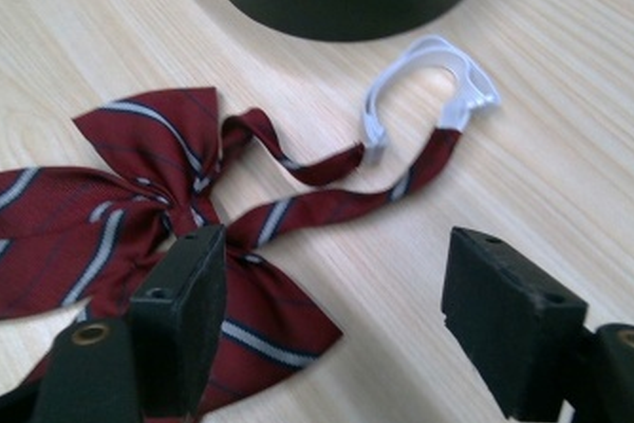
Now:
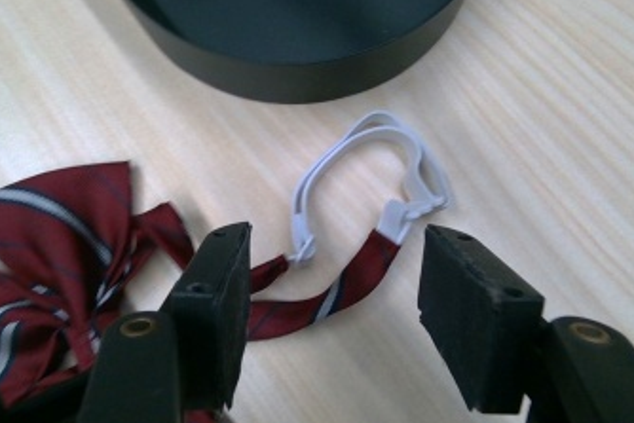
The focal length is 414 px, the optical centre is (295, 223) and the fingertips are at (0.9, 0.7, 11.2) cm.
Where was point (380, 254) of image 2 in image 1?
[443, 142]
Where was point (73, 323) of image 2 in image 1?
[174, 206]
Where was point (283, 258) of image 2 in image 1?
[362, 146]
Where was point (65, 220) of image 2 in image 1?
[166, 126]
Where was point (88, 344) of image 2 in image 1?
[190, 219]
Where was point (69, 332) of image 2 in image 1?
[171, 213]
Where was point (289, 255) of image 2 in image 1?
[366, 143]
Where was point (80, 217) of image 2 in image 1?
[176, 128]
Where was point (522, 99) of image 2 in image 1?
[549, 31]
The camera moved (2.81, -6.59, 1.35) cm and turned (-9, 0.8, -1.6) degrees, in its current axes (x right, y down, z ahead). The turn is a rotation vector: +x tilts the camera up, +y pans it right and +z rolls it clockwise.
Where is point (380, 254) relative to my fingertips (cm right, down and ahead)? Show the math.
In image 1: (443, 142)
Lens distortion: small
With the camera's turn undone = (443, 142) rotated by (9, -0.8, 1.6) degrees = (446, 77)
Disparity in y = 77 − 254 = -177 px
Pixels from centre = 77 − 223 = -146 px
Depth = (focal length × move down − pixels from centre × move ahead) ÷ disparity = (414 × (-6.59) − (-146) × 1.35) ÷ (-177) = (-2728.26 − (-197.1)) ÷ (-177) = -2531.16 ÷ (-177) = 14.3 cm
Right of the camera = (x − centre x) × depth ÷ focal length = (380 − 295) × 14.3 ÷ 414 = 2.9 cm
Down from the camera = (y − centre y) × depth ÷ focal length = (254 − 223) × 14.3 ÷ 414 = 1.1 cm
From the fingertips = (right, down, depth) − fingertips = (2.9, 1.1, 14.3) − (0.9, 0.7, 11.2) = (2.0, 0.4, 3.1) cm
If I closed now, would that point be between the fingertips? no
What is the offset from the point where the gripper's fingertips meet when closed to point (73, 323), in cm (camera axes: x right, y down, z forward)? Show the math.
In image 1: (174, 206)
Lens distortion: small
With the camera's turn undone = (174, 206) rotated by (9, -0.8, 1.6) degrees = (167, 136)
Disparity in y = 136 − 323 = -187 px
Pixels from centre = 136 − 223 = -87 px
Depth = (focal length × move down − pixels from centre × move ahead) ÷ disparity = (414 × (-6.59) − (-87) × 1.35) ÷ (-187) = (-2728.26 − (-117.45)) ÷ (-187) = -2610.81 ÷ (-187) = 14.0 cm
Right of the camera = (x − centre x) × depth ÷ focal length = (73 − 295) × 14.0 ÷ 414 = -7.5 cm
Down from the camera = (y − centre y) × depth ÷ focal length = (323 − 223) × 14.0 ÷ 414 = 3.4 cm
From the fingertips = (right, down, depth) − fingertips = (-7.5, 3.4, 14.0) − (0.9, 0.7, 11.2) = (-8.4, 2.7, 2.8) cm
If I closed now, would that point be between the fingertips? no
